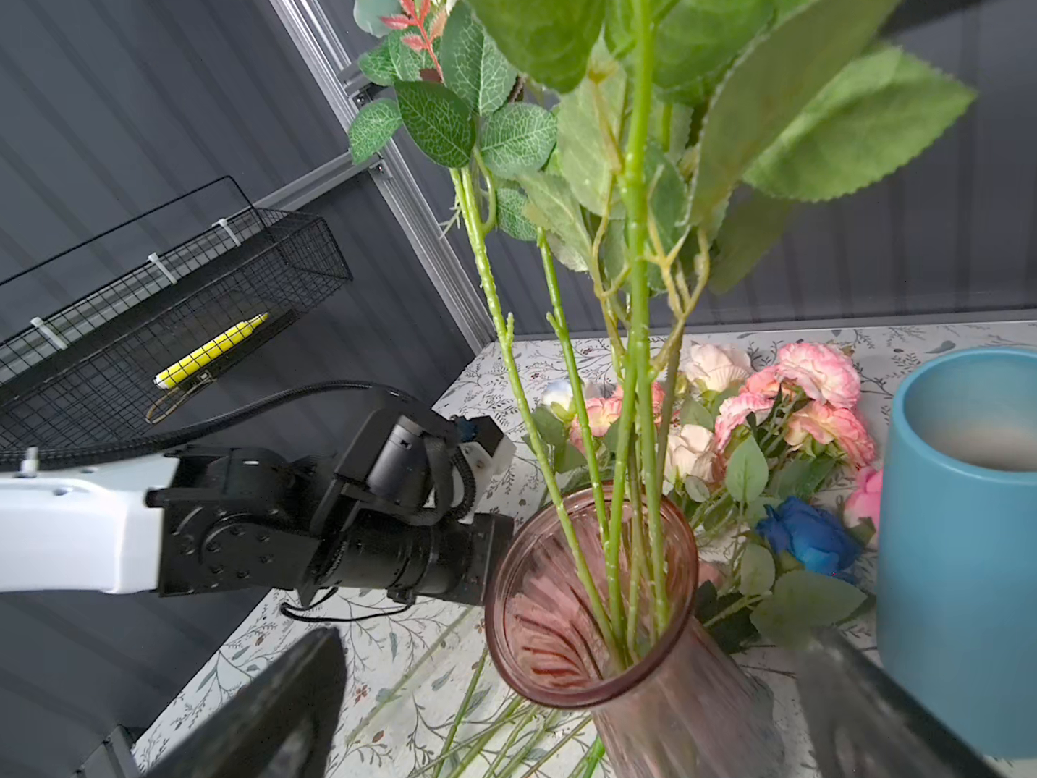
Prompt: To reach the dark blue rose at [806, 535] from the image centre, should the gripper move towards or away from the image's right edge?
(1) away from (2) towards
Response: 2

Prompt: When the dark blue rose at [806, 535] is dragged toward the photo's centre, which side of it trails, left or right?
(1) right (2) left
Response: 1

